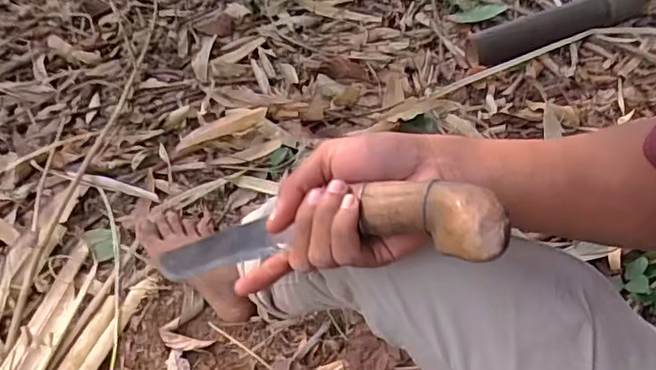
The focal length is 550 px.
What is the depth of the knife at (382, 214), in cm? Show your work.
Edge pixels: (162, 251), (510, 229)
Physical size parallel to the image plane ≈ 24.7 cm
Apparent size = √((510 − 162)² + (251 − 229)²) = 349 px
Distance = focal length × physical size / apparent size = 550 × 24.7 / 349 = 38.9 cm
